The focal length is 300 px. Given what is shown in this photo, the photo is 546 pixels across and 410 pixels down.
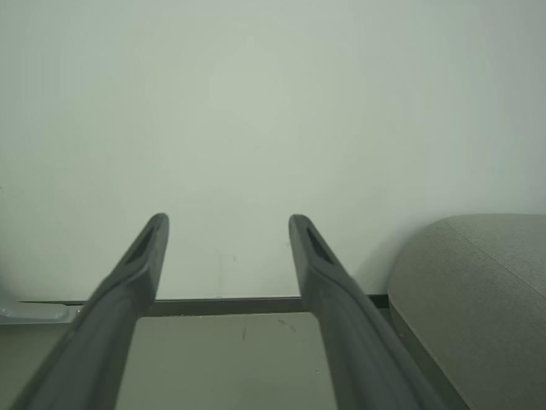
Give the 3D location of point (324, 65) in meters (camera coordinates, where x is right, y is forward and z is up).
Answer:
(0.089, 0.521, 0.237)

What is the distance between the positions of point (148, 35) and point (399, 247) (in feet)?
2.313

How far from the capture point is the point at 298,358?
0.682 metres

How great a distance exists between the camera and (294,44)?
0.493 m

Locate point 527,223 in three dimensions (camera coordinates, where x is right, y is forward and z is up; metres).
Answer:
(0.520, 0.656, -0.039)

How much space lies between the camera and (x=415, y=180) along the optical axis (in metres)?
0.682

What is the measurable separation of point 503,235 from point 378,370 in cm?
67.8

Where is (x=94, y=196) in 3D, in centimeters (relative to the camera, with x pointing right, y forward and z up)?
(-33.5, 52.1, 1.8)

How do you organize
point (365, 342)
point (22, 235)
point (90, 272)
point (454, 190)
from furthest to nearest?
point (454, 190) > point (90, 272) > point (22, 235) > point (365, 342)

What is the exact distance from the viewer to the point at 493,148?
2.254 feet

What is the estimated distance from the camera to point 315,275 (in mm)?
88

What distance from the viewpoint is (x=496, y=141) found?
2.230ft

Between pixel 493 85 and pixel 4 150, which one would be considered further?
pixel 493 85

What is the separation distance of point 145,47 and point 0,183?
35.7 centimetres

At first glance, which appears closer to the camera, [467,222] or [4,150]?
[4,150]

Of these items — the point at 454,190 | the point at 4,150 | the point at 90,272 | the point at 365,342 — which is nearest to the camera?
the point at 365,342

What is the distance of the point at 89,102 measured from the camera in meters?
0.449

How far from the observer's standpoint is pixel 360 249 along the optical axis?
0.747 meters

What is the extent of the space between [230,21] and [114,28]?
0.576 ft

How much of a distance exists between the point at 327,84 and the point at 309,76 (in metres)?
0.036

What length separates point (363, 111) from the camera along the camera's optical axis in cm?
57.9

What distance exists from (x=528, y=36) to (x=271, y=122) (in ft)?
1.614

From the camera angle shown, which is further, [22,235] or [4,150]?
[22,235]
